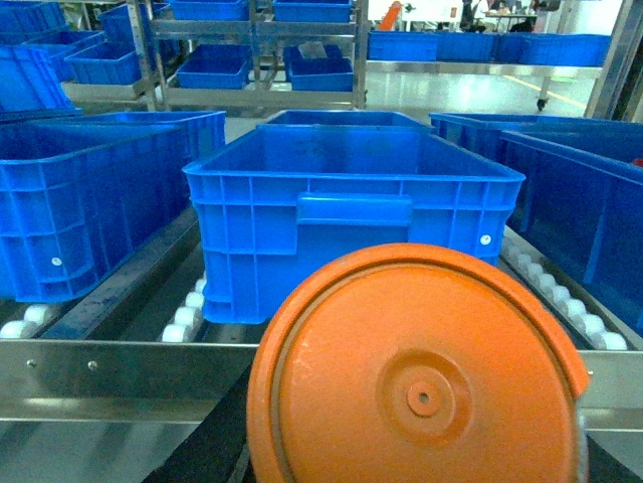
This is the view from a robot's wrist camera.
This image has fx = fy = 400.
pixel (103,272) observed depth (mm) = 506
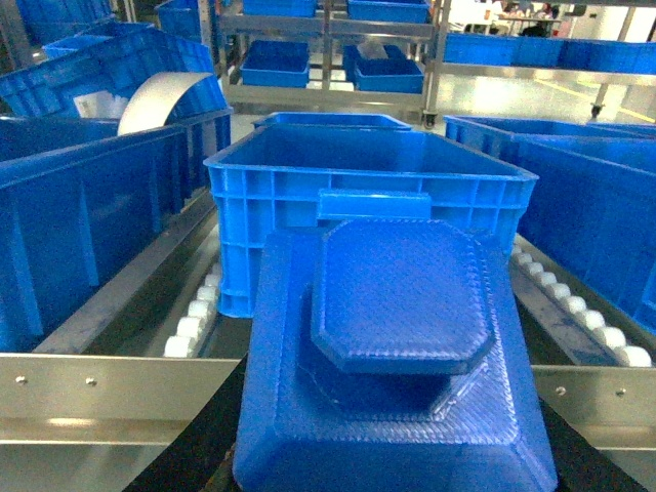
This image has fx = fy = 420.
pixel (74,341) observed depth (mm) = 360
